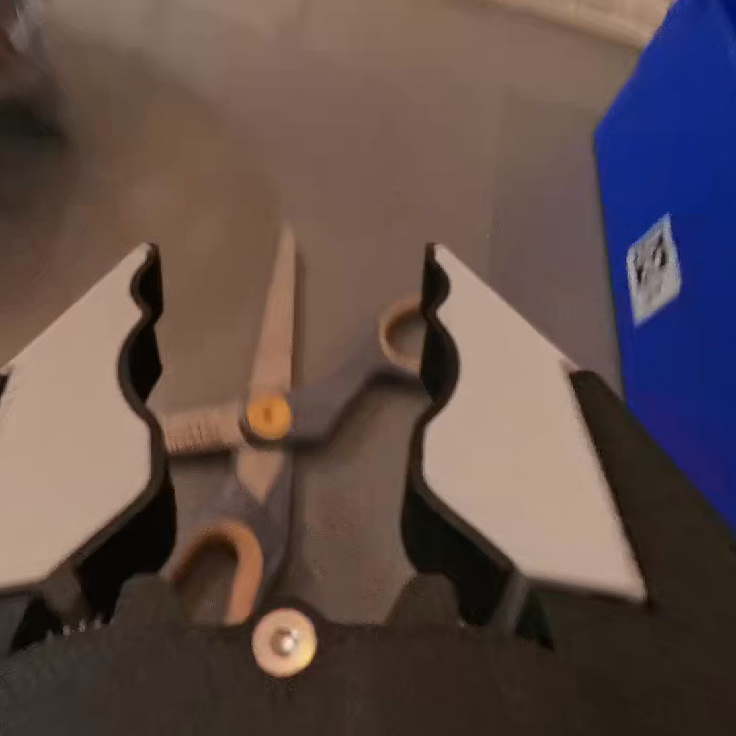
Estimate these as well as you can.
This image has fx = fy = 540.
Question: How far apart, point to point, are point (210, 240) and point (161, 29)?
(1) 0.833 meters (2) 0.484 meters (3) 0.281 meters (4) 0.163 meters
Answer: 4

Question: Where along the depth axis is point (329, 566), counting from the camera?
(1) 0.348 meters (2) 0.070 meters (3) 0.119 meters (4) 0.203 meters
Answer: 4

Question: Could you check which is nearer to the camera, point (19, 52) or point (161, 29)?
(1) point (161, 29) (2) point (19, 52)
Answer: 2

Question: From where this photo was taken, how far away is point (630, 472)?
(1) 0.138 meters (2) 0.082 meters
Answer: 2

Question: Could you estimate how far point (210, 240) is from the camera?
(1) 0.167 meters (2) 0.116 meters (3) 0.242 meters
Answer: 3

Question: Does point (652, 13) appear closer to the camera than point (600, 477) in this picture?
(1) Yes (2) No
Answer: 2

